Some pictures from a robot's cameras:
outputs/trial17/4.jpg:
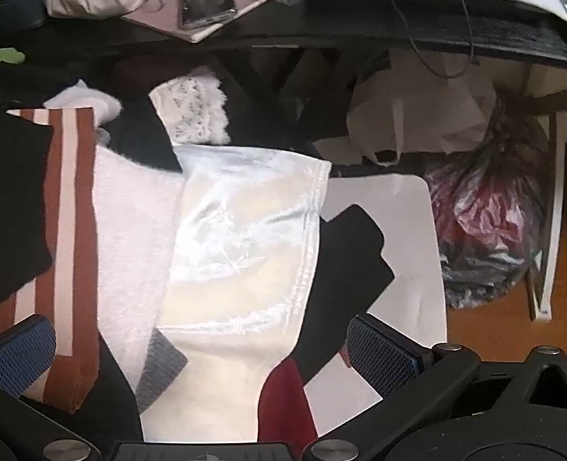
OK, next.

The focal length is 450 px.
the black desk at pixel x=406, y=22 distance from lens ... 53.5 centimeters
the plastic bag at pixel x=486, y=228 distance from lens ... 94.3 centimeters
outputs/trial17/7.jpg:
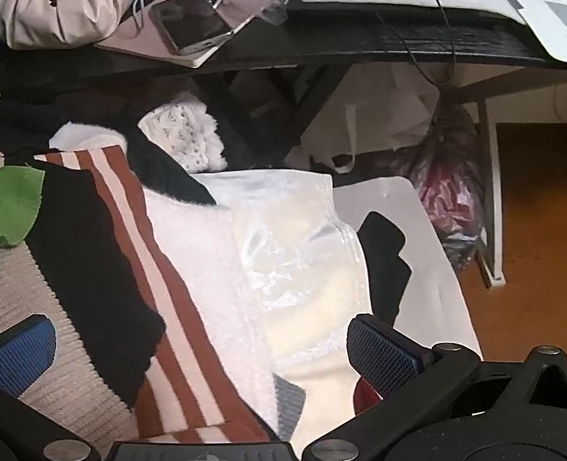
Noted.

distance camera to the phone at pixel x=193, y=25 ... 58.3 centimeters
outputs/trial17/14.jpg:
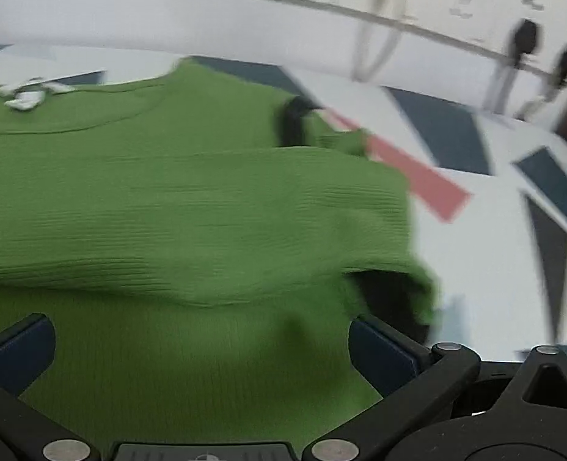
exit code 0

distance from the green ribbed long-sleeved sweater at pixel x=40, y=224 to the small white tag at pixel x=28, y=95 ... 13.7 centimeters
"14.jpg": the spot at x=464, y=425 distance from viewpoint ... 6.6 centimeters
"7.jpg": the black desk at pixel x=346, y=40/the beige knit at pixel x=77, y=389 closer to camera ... the beige knit
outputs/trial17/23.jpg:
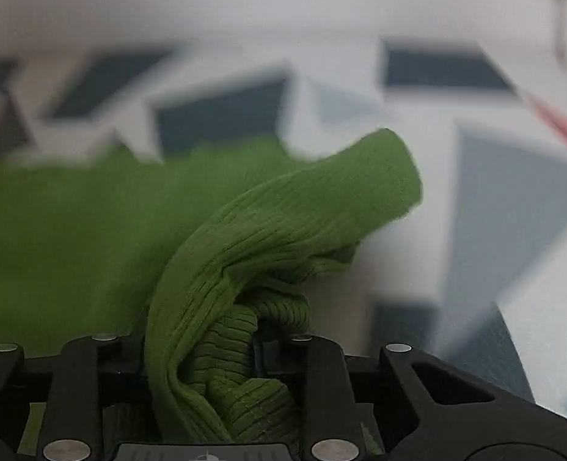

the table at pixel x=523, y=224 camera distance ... 23.4 centimeters
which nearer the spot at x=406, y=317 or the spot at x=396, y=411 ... the spot at x=396, y=411
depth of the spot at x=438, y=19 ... 34.0 centimeters
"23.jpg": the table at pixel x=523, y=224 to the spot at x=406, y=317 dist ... 9.2 centimeters
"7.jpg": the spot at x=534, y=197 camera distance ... 139.2 centimeters
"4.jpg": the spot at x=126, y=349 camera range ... 34.0 centimeters
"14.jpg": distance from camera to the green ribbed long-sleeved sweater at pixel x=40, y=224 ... 20.0 centimeters
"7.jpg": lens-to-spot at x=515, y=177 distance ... 144.6 centimeters
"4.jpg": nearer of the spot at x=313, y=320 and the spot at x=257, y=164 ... the spot at x=313, y=320
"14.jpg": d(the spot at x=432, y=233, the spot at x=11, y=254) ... 24.5 centimeters
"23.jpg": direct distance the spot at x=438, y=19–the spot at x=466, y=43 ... 3.2 centimeters
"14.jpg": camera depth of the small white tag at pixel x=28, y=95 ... 28.0 centimeters
